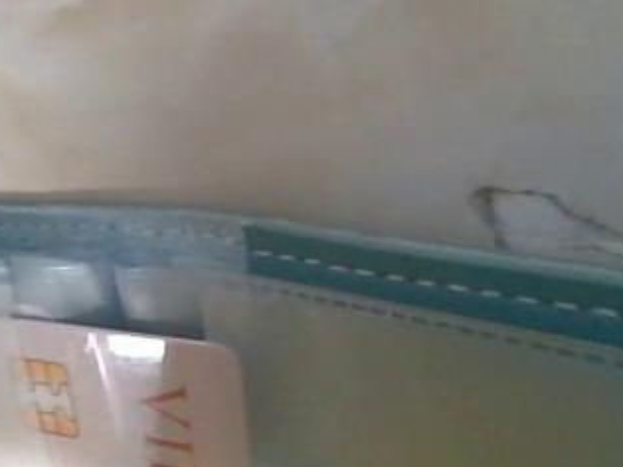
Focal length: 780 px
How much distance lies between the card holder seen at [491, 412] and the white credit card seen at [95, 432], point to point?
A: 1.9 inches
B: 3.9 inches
A: 1.9 inches
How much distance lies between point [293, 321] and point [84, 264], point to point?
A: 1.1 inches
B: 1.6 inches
A: 1.1 inches
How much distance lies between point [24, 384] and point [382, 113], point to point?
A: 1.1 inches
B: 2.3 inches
B: 2.3 inches
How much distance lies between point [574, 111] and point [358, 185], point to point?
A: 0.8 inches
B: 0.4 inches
A: 0.8 inches
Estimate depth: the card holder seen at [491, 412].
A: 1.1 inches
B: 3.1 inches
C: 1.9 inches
B: 3.1 inches
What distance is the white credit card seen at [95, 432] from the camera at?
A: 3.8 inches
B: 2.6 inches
A: 3.8 inches
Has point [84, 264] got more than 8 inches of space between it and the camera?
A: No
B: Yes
A: No
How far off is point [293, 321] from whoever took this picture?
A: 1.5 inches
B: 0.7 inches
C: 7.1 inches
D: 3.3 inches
D: 3.3 inches
